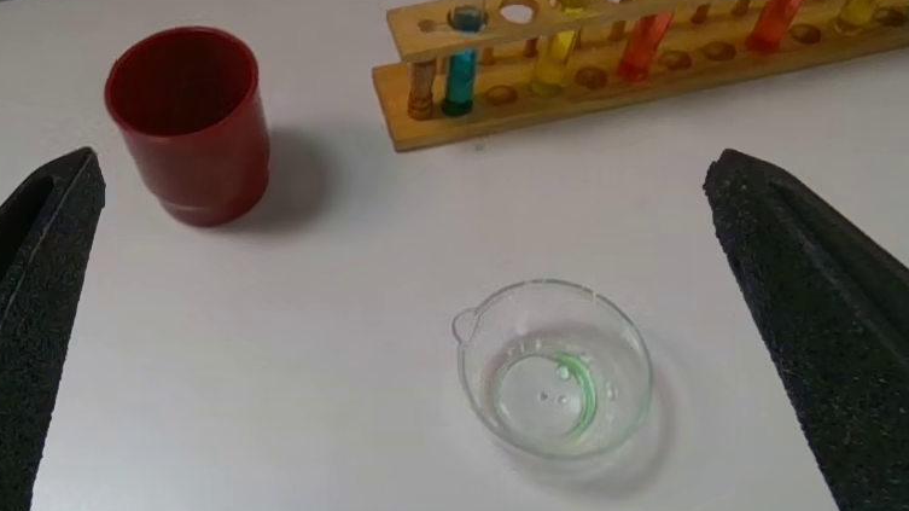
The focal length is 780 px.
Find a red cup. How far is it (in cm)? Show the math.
Pixel: (180, 93)
Opposite edges: (156, 32), (245, 212)
Span in the image = sqrt((245 - 156)**2 + (212 - 32)**2) = 201 px
Actual span ~ 11.2 cm
Depth = focal length * actual span / span in the image = 780 * 11.2 / 201 = 43.5 cm
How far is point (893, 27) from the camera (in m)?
0.501
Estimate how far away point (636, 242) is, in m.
0.439
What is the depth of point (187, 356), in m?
0.415
